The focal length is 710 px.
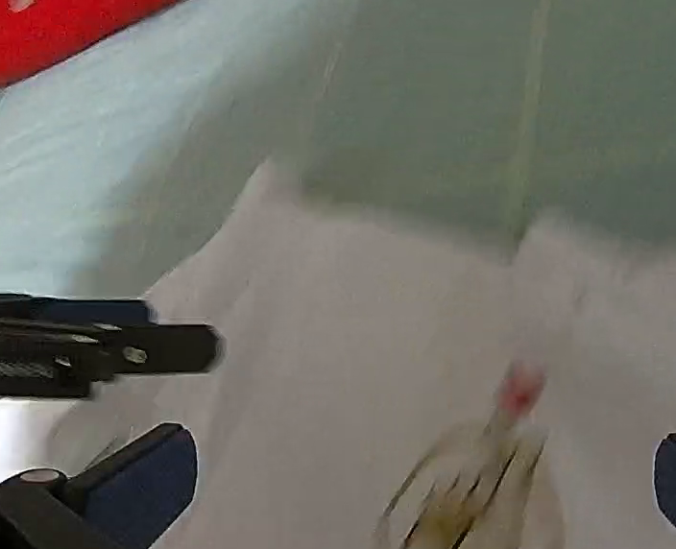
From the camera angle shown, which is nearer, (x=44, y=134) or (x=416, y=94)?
(x=416, y=94)

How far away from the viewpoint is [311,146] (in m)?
0.406

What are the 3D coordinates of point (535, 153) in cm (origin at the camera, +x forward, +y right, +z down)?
(29.6, 8.4, -5.3)

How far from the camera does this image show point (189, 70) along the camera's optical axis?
58.5cm

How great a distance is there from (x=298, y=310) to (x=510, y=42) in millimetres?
171

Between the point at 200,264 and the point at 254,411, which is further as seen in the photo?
the point at 200,264

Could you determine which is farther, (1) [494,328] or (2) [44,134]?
(2) [44,134]

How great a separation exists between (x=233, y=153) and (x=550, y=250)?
0.261 metres

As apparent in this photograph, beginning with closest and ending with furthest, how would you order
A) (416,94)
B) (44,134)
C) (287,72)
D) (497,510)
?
(497,510) → (416,94) → (287,72) → (44,134)

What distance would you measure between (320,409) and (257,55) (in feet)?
1.006

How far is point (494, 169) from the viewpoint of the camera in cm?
30.7

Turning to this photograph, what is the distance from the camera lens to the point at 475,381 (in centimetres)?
26.5

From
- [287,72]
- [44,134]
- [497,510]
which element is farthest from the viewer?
[44,134]

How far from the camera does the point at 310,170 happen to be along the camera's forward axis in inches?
15.57

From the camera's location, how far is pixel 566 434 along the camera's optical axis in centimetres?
23.2

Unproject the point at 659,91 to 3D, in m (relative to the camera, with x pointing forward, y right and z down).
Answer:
(0.266, 0.131, -0.076)

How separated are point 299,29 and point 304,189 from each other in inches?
6.55

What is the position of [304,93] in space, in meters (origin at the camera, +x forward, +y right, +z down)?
(0.444, -0.022, -0.115)

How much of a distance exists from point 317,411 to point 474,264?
0.095 metres

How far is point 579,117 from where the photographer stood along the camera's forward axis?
287mm

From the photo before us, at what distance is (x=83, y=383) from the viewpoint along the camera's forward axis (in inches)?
8.38

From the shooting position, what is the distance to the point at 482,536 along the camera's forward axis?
0.235m

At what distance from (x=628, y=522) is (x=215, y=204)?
0.326 meters
